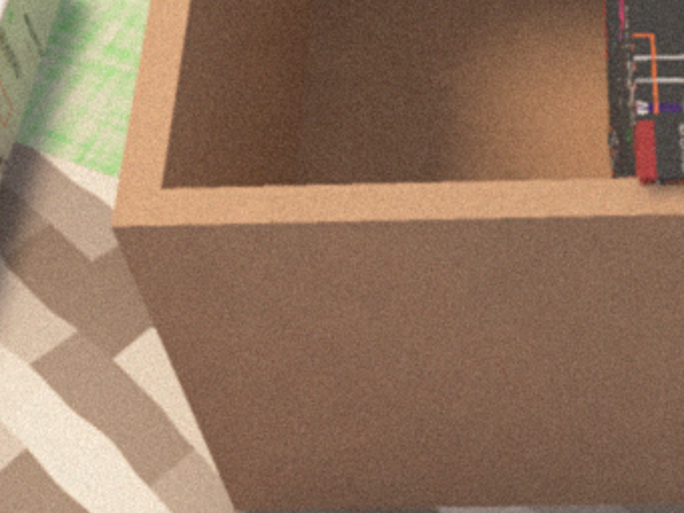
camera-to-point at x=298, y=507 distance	20 inches
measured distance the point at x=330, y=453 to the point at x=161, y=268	4 inches
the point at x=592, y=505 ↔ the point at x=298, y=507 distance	4 inches
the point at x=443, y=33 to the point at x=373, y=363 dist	9 inches
